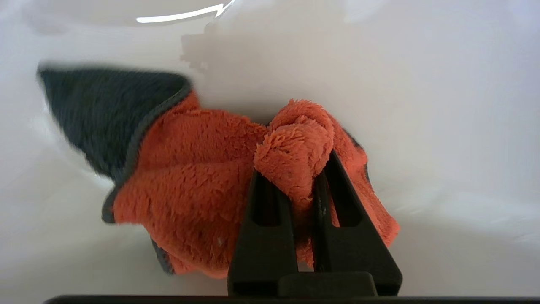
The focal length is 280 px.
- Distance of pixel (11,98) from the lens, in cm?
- Somewhere near 14.1 centimetres.
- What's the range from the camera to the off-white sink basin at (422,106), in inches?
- The depth is 6.9 inches.
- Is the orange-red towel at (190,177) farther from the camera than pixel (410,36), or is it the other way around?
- Pixel (410,36) sits farther back.
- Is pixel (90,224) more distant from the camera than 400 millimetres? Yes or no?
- no
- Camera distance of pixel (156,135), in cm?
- About 14.1 centimetres.
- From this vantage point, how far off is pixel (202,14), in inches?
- Pixel (202,14) sits about 5.9 inches away.
